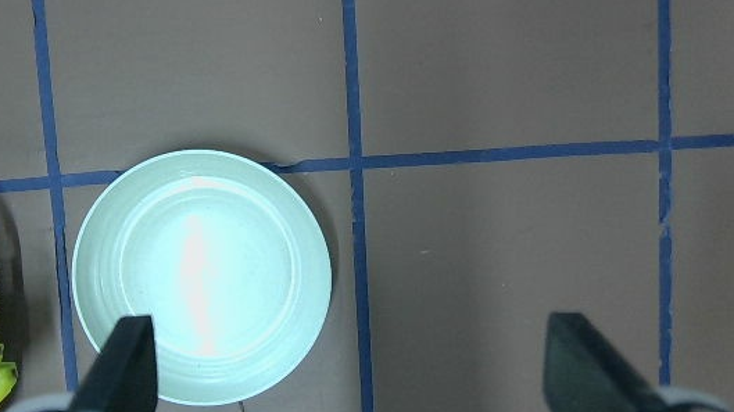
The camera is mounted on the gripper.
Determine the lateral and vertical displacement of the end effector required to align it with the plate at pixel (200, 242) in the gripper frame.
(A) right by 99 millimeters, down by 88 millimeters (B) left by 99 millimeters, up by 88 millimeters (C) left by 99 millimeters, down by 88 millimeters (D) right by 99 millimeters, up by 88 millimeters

C

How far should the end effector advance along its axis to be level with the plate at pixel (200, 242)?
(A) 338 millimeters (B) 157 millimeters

A

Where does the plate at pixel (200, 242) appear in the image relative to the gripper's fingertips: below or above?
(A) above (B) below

A

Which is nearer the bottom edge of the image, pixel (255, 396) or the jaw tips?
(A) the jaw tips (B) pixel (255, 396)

B

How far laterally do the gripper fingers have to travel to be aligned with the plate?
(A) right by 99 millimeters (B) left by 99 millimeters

B

